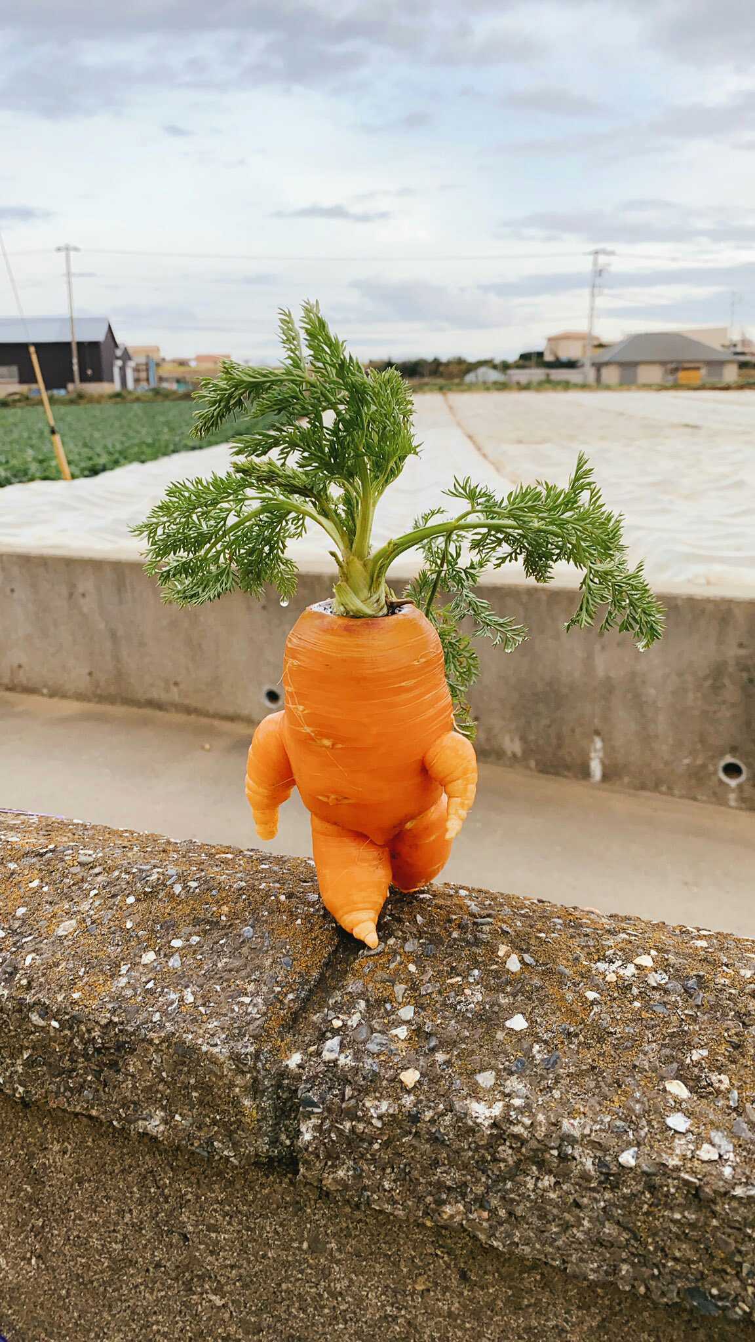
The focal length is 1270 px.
- Depth reading at the orange carrot @ 372,647?
- 0.50m
- Is the breadth of the orange carrot @ 372,647 smaller than 0.3m? (Y/N)
- Y
